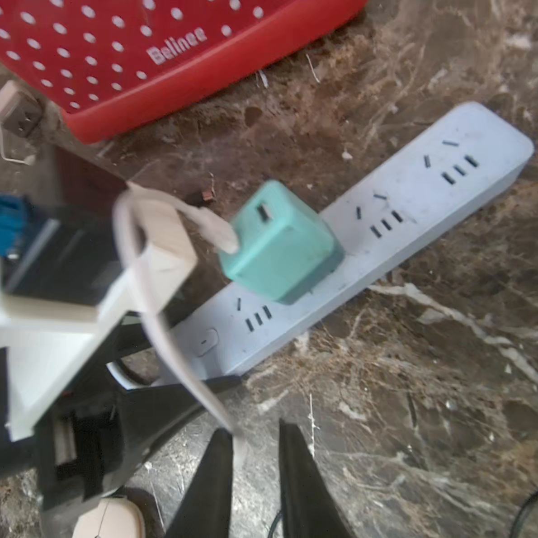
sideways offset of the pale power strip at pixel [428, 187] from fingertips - Right by 8.9 cm
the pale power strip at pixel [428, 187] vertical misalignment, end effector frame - Up by 5.3 cm
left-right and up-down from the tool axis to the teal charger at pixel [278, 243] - Right by 0.9 cm / up by 4.0 cm
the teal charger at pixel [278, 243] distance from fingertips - 6.9 cm
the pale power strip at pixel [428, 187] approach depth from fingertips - 9.7 cm
